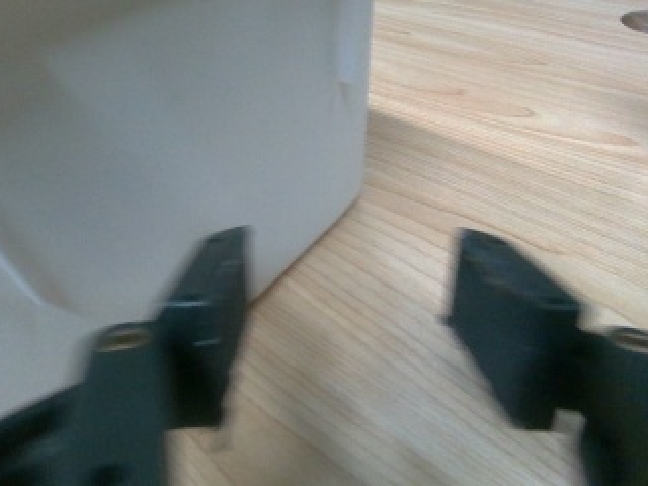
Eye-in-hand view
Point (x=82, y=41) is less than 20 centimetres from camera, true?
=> yes
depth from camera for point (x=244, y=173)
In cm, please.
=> Roughly 12.5 centimetres from the viewpoint.
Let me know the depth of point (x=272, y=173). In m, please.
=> Estimated at 0.137 metres.
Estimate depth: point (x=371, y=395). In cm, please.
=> The depth is 13.9 centimetres.
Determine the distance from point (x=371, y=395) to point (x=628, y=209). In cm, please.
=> About 14.0 centimetres, straight-line.
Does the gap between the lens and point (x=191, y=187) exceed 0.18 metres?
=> no
